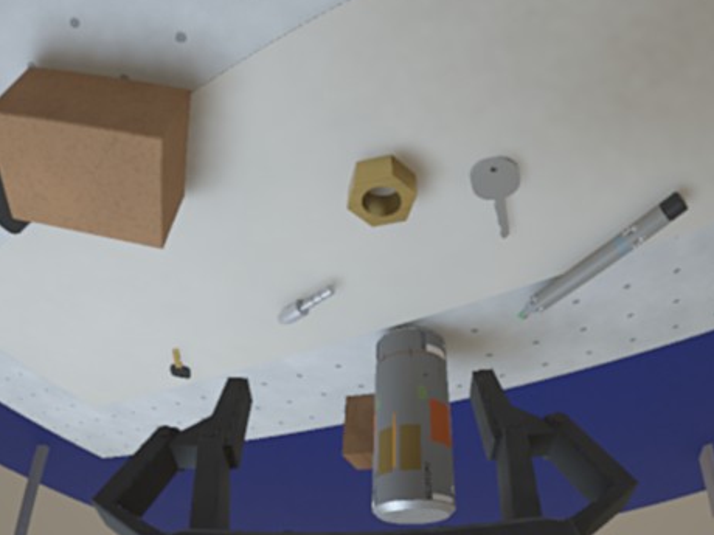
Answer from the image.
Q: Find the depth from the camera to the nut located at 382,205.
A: roughly 26.4 centimetres
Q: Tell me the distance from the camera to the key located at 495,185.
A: roughly 25.5 centimetres
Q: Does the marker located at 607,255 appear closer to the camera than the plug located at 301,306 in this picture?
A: yes
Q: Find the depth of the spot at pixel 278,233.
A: roughly 29.4 centimetres
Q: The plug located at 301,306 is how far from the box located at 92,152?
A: roughly 17.6 centimetres
